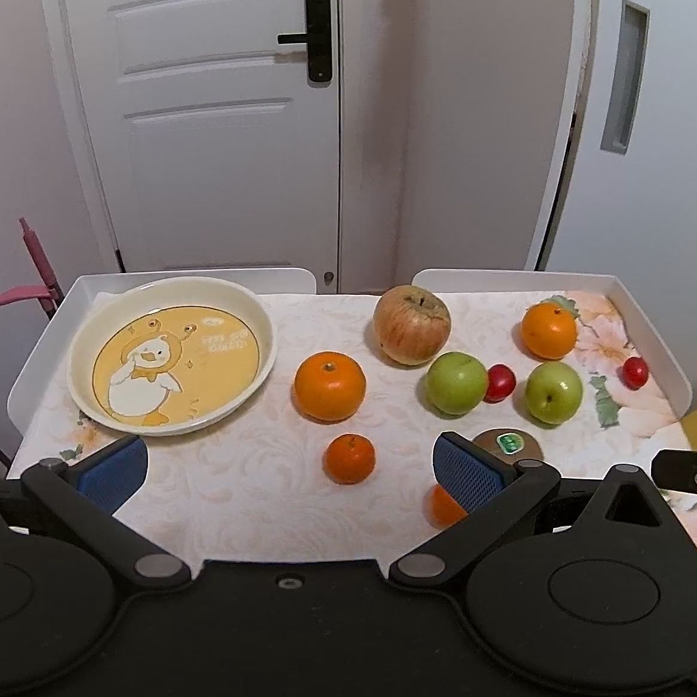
If the red tomato at <500, 383> had been mistakenly moved to exactly where the pink handle is, which way would it need to go back in the image, left or right?
Right.
Tap the red tomato at <500, 383> on its left side, camera view. Does the red tomato at <500, 383> end up farther or closer, relative to the pink handle?
Farther.
When handing tools across in bottom-to-top image order, which of the red tomato at <500, 383> or the pink handle passes over first?
The red tomato.
Suppose one were moved onto the camera's line of sight to the other, both keeping their distances. Which of the pink handle or the red tomato at <500, 383> would be blocked?
The pink handle.
